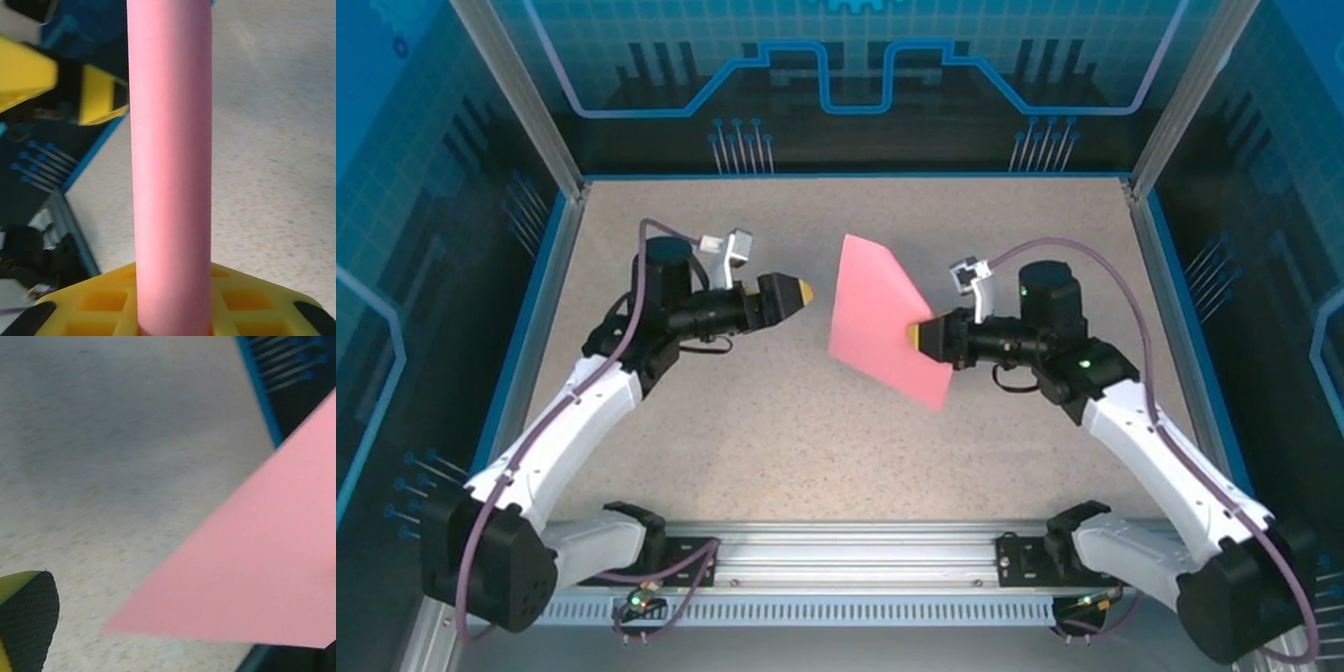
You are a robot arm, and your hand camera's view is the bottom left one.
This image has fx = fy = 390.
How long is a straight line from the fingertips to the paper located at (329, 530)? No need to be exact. 0.12 m
